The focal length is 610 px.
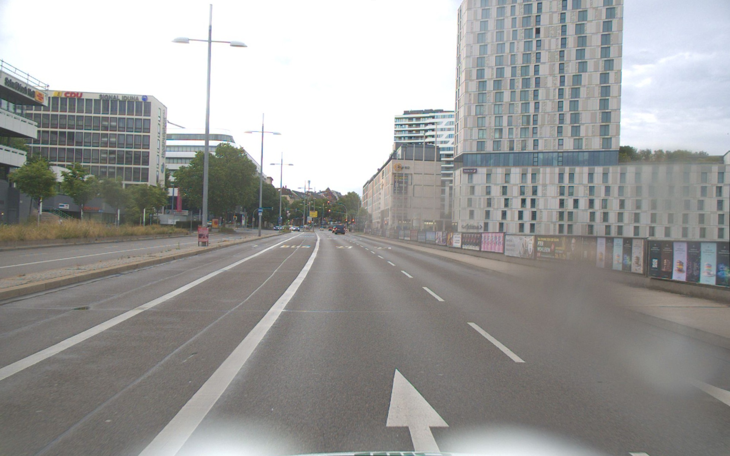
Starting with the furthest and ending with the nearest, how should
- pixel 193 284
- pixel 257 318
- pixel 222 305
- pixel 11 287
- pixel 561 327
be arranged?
pixel 193 284 → pixel 11 287 → pixel 222 305 → pixel 257 318 → pixel 561 327

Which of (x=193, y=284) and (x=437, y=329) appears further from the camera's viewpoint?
(x=193, y=284)

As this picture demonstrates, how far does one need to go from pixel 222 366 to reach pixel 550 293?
1009 centimetres

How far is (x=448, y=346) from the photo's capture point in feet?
26.2

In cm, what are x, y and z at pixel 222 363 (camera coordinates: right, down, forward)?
(-166, 148, 686)

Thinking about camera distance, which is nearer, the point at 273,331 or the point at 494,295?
the point at 273,331

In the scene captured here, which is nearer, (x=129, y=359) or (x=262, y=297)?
(x=129, y=359)

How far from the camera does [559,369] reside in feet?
22.3

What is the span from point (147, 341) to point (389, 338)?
325cm

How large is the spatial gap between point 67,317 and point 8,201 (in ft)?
263

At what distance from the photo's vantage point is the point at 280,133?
76275 millimetres

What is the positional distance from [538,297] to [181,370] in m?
9.38

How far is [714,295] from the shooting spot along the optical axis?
42.4 feet

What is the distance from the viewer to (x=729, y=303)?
11903mm

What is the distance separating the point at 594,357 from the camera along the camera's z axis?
743 cm

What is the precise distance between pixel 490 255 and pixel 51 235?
102ft

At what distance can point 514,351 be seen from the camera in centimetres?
767

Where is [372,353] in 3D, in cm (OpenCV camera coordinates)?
(2, 149, 740)

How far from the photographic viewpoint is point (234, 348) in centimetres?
772

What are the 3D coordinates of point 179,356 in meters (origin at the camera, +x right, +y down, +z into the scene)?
(-2.25, 1.47, 7.19)

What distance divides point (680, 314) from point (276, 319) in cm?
675

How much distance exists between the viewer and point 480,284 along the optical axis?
16618 millimetres

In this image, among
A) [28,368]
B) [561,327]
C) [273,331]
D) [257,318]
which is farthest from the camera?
[257,318]
